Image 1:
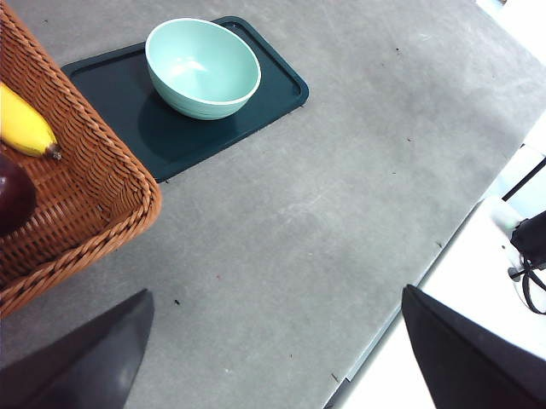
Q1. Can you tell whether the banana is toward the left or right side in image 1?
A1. left

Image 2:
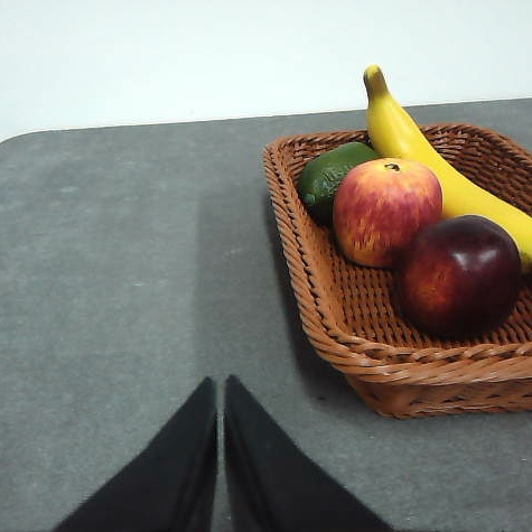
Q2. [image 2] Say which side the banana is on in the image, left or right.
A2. right

